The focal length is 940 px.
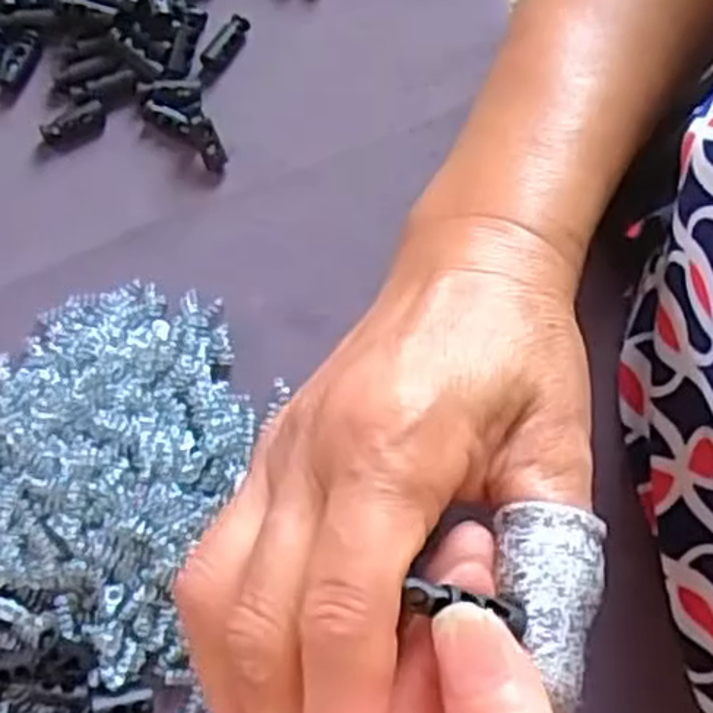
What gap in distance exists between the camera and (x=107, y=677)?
0.29 m

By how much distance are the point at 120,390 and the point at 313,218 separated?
0.10m

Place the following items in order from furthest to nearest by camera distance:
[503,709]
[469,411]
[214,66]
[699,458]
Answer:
[214,66]
[699,458]
[469,411]
[503,709]

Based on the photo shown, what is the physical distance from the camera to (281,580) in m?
0.21

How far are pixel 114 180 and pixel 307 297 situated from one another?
0.284 feet

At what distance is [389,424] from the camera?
202 mm

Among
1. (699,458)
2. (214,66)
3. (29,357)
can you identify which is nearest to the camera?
(699,458)

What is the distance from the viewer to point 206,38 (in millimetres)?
363

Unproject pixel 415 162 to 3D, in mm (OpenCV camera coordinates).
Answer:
(23, -75, 358)

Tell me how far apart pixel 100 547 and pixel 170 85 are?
0.565ft

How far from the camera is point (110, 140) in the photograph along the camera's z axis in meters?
0.35

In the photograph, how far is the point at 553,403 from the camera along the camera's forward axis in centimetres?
22.5

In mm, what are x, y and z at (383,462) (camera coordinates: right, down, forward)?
(6, 22, 199)

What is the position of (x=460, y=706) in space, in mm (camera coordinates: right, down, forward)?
(20, 68, 190)

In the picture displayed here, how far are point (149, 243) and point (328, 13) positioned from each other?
12.3cm

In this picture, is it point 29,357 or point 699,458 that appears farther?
point 29,357

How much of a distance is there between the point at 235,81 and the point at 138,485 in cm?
16.3

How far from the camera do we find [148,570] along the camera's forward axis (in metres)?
0.29

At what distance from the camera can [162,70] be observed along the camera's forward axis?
0.35m

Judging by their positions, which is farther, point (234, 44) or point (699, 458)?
point (234, 44)

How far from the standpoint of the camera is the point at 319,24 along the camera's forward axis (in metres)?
0.37

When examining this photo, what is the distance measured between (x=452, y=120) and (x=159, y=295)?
0.13 m
